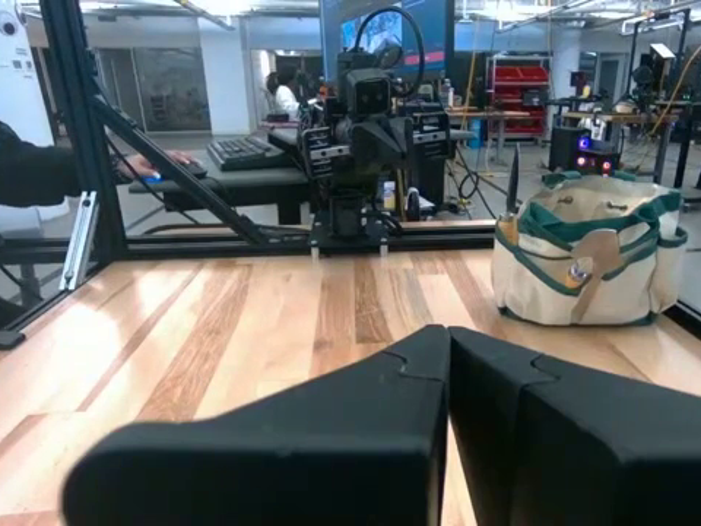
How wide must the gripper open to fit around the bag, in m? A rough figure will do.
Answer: 0.20 m
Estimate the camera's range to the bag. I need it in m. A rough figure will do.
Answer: 0.45 m
